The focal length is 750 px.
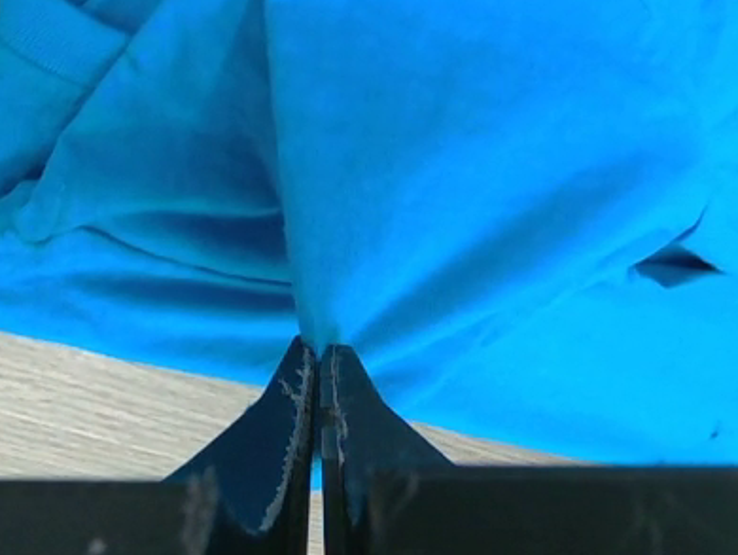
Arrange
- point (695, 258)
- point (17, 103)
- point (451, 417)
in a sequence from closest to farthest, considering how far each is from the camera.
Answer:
point (17, 103), point (451, 417), point (695, 258)

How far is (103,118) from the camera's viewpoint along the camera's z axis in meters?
0.170

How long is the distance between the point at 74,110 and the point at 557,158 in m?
0.152

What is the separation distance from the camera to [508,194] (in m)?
0.241

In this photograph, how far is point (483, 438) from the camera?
0.988 ft

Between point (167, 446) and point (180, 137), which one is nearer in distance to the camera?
point (180, 137)

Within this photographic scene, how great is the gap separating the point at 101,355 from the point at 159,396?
0.024 meters

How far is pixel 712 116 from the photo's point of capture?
0.283 m

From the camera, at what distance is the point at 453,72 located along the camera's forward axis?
0.218 metres

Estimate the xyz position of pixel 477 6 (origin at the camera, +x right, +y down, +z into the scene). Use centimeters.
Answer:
(3.1, -7.8, 21.4)

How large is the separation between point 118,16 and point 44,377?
0.100 metres

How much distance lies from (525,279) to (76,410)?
0.484 feet

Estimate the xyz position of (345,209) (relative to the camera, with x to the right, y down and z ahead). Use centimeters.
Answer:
(-0.7, -2.0, 21.3)

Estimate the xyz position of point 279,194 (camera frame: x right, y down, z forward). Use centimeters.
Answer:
(-2.5, -2.3, 20.3)

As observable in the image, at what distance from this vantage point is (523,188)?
243 mm

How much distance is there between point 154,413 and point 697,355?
0.242 metres

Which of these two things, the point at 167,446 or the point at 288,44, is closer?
the point at 288,44

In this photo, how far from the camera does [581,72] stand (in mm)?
243

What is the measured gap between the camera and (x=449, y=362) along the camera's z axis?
263 millimetres

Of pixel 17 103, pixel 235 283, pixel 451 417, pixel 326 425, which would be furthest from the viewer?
pixel 451 417

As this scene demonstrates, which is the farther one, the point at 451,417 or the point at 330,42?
the point at 451,417

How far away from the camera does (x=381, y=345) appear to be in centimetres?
23.0

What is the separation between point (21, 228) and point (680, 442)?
1.035 ft
